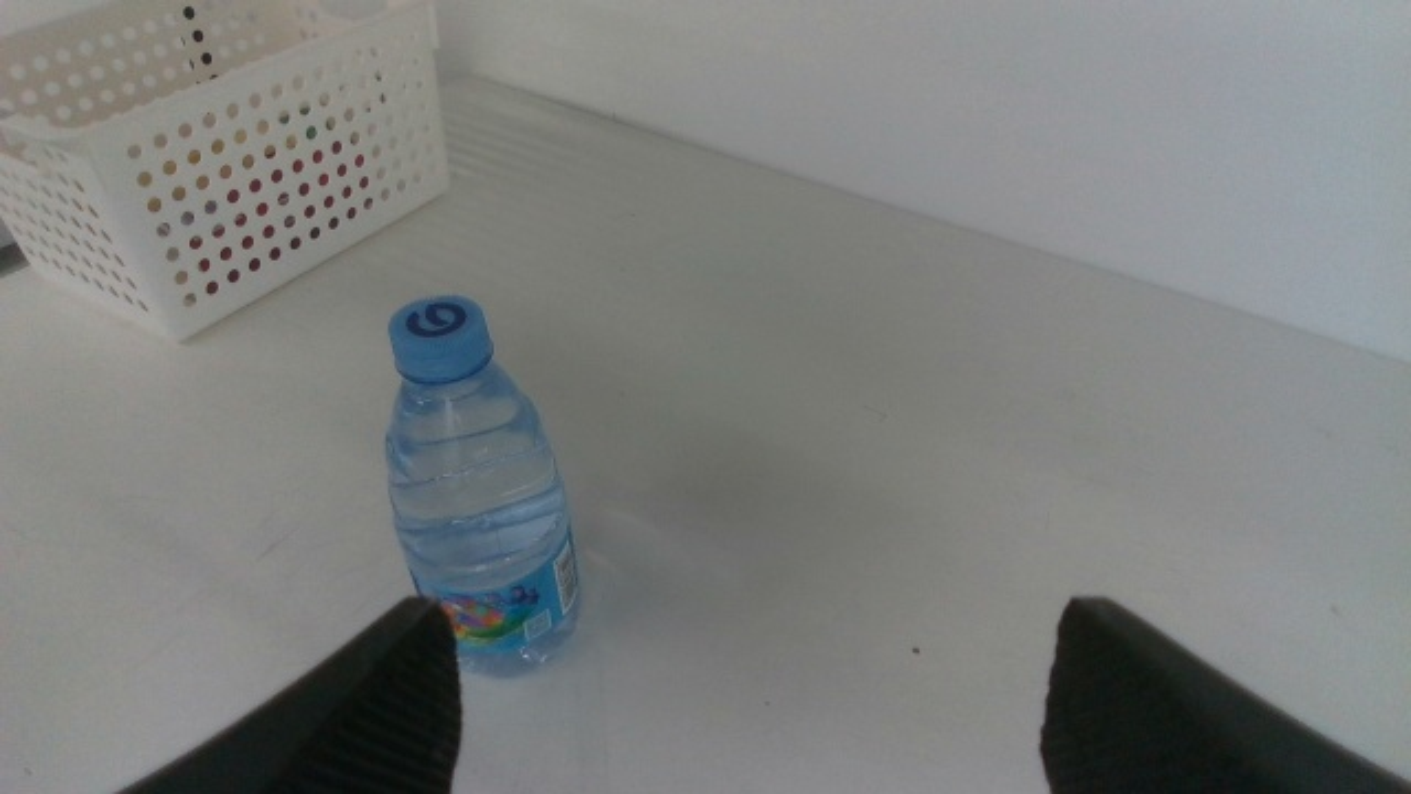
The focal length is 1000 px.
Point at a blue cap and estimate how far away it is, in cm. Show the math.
Pixel: (444, 349)
Edges: (392, 354), (485, 325)
Apparent size = √((485 − 392)² + (354 − 325)²) = 97 px
True size ≈ 3.0 cm
Distance = focal length × true size ÷ apparent size = 1000 × 3.0 ÷ 97 = 30.9 cm
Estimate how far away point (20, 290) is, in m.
0.65
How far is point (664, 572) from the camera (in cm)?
46.1
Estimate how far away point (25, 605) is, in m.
0.45
